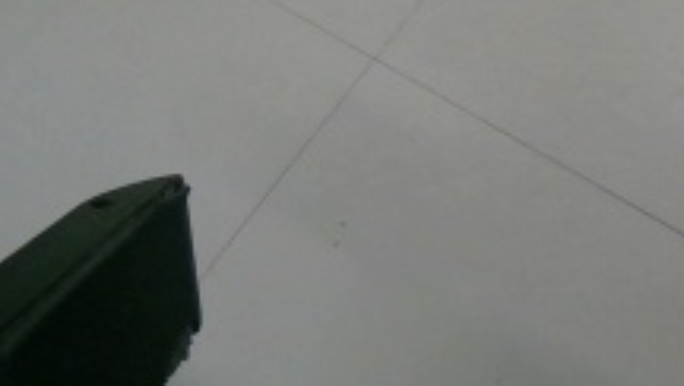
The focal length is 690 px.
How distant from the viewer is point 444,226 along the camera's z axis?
182mm

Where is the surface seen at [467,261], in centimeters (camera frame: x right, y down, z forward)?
(3.3, 1.8, 17.8)

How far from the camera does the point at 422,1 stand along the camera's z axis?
20.8 centimetres

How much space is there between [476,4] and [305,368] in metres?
0.115

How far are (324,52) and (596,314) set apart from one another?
4.31 inches

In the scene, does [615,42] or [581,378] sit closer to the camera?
[581,378]

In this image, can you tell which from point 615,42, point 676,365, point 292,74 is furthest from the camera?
point 292,74

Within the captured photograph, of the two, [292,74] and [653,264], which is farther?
[292,74]

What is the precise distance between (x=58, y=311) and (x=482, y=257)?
0.404ft

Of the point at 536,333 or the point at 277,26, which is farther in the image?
the point at 277,26

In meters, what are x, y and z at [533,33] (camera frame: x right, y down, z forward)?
(0.056, -0.047, 0.195)

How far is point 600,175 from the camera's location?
17.6 cm

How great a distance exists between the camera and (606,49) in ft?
0.614

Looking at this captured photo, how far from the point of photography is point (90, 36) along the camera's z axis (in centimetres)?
23.3

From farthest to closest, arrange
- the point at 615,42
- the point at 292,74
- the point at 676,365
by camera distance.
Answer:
1. the point at 292,74
2. the point at 615,42
3. the point at 676,365

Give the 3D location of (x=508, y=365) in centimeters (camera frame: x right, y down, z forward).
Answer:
(4.1, 4.3, 16.7)

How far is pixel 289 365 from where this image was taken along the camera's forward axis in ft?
0.594

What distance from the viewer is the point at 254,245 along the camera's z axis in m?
0.194

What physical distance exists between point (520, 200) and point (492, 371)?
45 mm

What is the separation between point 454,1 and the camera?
20.5 centimetres

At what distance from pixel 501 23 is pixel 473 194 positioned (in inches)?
2.14

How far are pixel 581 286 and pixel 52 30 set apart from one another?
0.183 meters

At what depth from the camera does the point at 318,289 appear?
0.609 ft
